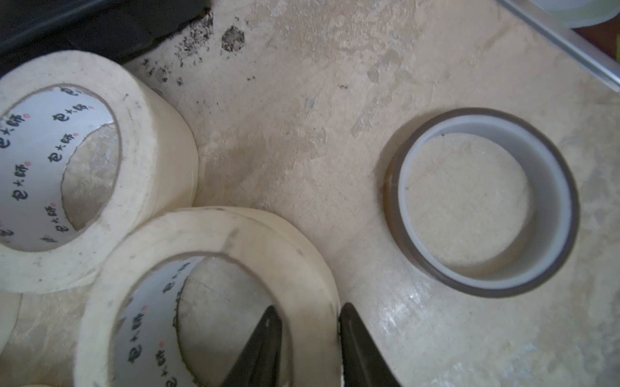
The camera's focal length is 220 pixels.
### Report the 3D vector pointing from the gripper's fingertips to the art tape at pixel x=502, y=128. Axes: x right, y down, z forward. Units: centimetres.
10.4, -8.3, 2.1

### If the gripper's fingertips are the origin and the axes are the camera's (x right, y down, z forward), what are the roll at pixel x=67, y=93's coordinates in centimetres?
-13.4, -10.2, 2.5

